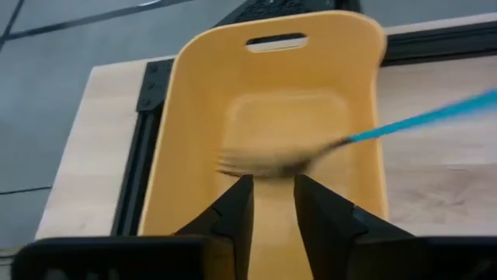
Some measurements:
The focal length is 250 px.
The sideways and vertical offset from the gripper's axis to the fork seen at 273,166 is 0.9 cm to the right and 3.9 cm down.
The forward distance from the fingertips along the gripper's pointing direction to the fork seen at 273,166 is 10.2 cm.
